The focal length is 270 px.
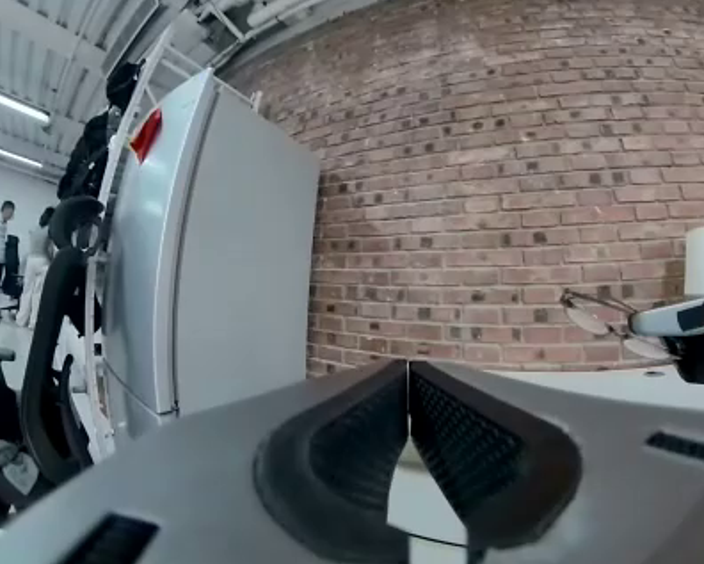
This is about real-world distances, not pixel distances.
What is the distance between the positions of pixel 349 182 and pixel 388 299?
48.0cm

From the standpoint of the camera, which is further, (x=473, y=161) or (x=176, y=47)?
(x=176, y=47)

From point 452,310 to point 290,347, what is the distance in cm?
54.0

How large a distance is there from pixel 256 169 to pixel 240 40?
137.2 centimetres

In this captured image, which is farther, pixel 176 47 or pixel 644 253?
pixel 176 47

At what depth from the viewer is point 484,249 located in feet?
2.46

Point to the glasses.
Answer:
(605, 308)

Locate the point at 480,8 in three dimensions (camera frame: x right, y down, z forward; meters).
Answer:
(0.525, -1.193, 0.709)

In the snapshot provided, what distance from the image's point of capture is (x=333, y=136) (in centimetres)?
105.6

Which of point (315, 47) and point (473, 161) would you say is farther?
point (315, 47)

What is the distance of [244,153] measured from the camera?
69.5 centimetres

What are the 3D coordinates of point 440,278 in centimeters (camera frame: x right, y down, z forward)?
(27.7, -0.7, 82.1)

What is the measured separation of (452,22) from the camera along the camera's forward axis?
779mm

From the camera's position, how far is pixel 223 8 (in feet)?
3.48

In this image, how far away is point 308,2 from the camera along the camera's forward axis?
98.0 centimetres

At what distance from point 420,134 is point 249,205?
2.101 feet

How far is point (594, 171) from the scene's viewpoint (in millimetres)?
564

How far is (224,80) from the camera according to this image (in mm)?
1618
